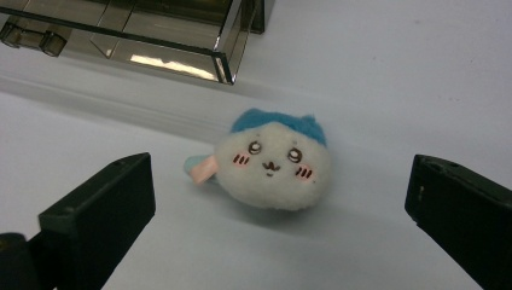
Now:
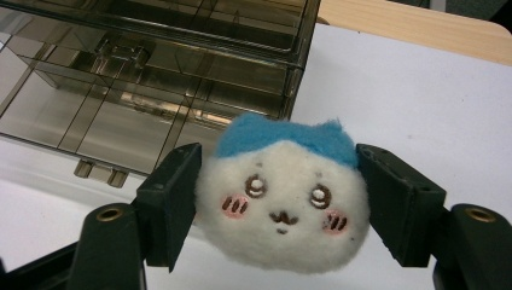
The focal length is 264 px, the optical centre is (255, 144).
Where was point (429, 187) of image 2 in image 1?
on the gripper
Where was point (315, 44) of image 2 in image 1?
out of view
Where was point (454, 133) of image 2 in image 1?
[473, 16]
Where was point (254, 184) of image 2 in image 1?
moved
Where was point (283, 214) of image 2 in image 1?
moved
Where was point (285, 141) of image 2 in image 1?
moved
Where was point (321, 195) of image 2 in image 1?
moved
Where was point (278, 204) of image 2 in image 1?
moved
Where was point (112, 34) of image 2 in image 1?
moved
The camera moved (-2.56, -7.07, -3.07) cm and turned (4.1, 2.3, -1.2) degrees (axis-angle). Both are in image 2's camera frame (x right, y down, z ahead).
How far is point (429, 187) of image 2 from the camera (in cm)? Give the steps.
Same point in image 1: it moves with the camera, so can't triangulate
Depth by eye: about 6.3 cm
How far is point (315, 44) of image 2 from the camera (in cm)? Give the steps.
Same point in image 1: out of view, so can't triangulate
Depth by eye: about 28.9 cm
